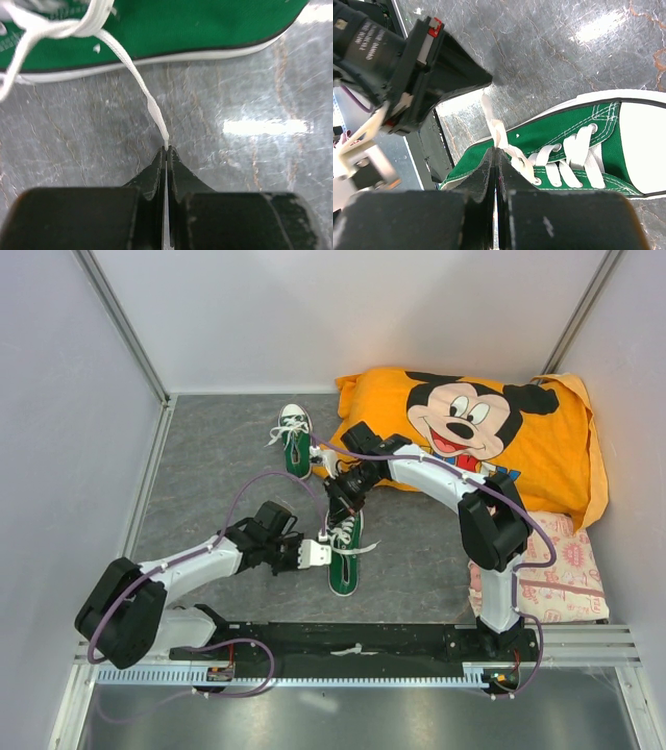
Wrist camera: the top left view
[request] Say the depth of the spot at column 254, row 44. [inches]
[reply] About 4.2 inches.
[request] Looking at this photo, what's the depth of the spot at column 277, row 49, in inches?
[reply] About 5.1 inches.
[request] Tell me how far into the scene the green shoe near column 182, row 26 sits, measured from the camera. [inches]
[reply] About 4.0 inches.
